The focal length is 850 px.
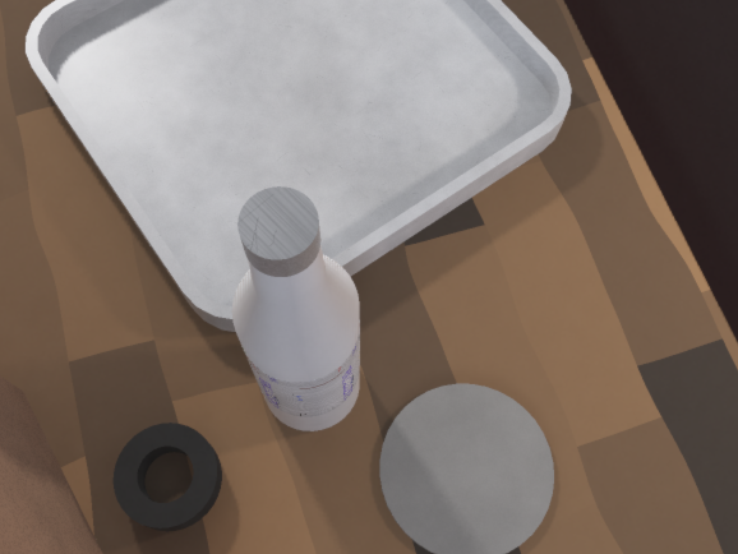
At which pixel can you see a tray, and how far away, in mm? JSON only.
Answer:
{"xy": [296, 79], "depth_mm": 607}

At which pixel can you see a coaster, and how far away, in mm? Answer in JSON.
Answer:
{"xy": [466, 472], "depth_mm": 504}

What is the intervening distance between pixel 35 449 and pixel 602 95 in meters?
0.441

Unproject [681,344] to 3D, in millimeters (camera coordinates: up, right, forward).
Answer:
(-42, 198, 539)

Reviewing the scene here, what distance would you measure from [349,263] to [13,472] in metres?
0.226

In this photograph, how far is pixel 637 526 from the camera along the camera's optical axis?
49.7 centimetres

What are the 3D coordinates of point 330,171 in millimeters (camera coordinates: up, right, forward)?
(72, -27, 579)

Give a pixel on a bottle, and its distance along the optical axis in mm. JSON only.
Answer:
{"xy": [296, 313], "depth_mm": 358}

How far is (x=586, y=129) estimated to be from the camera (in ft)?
1.960

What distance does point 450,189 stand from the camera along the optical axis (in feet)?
1.801

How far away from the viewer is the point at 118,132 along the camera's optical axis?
23.20 inches

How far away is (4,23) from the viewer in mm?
627

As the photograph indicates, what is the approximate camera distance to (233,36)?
0.621 m

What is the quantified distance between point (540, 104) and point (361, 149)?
0.133m

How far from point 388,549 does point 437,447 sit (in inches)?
2.56

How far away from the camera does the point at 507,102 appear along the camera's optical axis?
601 millimetres

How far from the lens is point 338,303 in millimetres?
376
